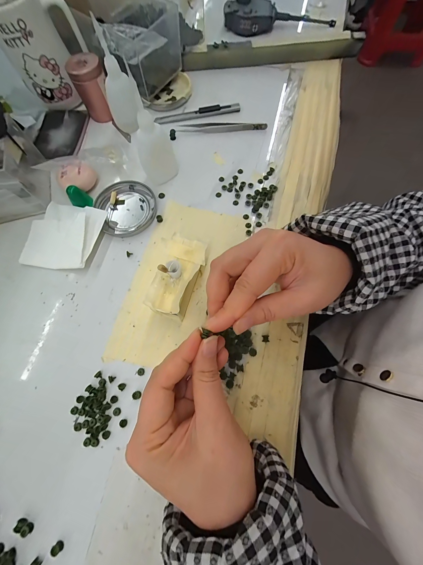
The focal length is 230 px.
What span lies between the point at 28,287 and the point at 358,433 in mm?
375

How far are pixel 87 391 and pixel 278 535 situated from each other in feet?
0.624

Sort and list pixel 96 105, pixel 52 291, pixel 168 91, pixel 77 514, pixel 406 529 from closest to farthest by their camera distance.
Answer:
1. pixel 406 529
2. pixel 77 514
3. pixel 52 291
4. pixel 96 105
5. pixel 168 91

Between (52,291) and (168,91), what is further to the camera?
(168,91)

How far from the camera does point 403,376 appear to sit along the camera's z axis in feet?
0.621

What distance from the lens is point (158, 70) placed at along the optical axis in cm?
35.9

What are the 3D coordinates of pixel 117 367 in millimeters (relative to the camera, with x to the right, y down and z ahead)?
(-97, 87, 236)

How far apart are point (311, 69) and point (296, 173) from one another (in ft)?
0.710

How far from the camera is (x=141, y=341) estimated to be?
0.244m

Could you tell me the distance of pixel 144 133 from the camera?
0.254 meters

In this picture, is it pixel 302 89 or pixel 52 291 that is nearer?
pixel 52 291

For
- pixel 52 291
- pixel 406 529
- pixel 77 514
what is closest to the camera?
pixel 406 529

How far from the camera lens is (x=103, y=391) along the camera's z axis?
0.741ft

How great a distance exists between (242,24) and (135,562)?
0.699 m

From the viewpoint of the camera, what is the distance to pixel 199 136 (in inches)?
13.12

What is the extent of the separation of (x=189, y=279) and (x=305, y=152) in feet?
0.769

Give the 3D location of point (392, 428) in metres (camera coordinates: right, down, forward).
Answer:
(0.142, 0.114, 0.181)

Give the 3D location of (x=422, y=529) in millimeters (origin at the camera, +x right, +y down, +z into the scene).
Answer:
(132, 155, 144)

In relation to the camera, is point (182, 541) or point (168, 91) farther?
point (168, 91)

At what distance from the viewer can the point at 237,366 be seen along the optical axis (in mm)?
229

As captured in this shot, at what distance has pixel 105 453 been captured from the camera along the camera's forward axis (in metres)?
0.211

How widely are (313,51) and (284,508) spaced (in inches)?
21.84

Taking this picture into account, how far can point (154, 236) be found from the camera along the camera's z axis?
28.3 centimetres
